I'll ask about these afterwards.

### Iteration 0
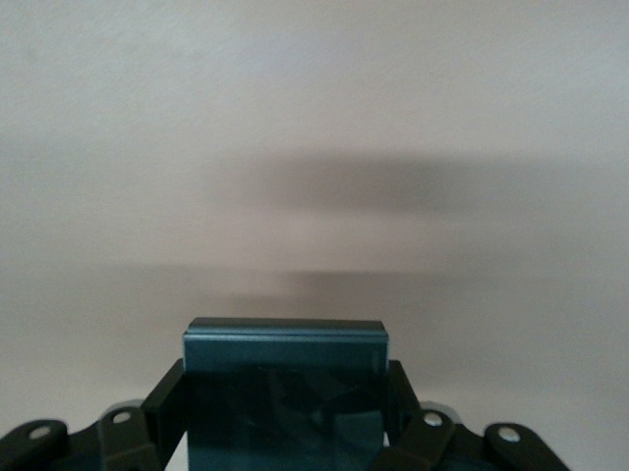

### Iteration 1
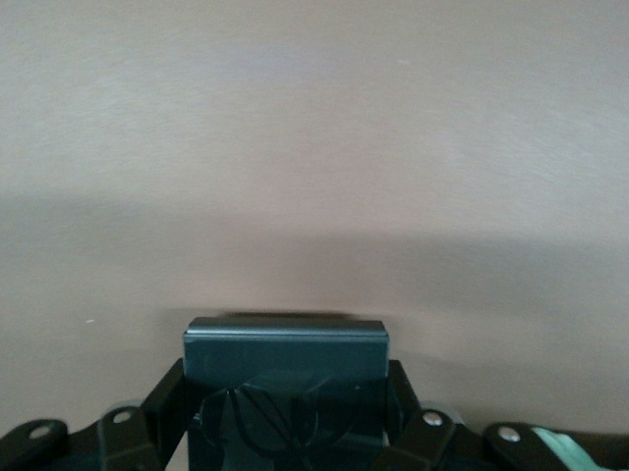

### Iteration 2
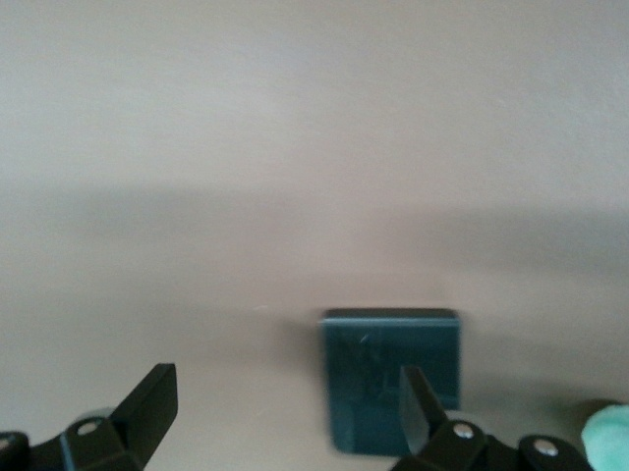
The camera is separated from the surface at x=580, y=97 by 176 millimetres.
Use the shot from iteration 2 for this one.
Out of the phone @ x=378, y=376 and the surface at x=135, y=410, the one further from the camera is the phone @ x=378, y=376.
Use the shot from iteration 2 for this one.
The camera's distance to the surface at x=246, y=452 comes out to 251 millimetres.
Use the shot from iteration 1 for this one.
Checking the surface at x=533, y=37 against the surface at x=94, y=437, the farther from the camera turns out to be the surface at x=533, y=37.
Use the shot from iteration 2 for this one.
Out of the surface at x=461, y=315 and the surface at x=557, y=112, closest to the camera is the surface at x=557, y=112.
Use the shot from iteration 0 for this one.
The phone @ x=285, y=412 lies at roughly 136 millimetres from the camera.
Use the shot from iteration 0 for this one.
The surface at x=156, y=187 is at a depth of 211 millimetres.
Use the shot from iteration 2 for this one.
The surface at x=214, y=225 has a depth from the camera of 221 millimetres.
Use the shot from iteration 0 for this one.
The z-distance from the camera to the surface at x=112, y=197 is 212 millimetres.
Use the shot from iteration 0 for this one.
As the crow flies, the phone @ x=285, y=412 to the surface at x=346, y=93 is 155 millimetres.
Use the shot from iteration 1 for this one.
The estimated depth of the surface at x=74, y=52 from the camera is 143 millimetres.
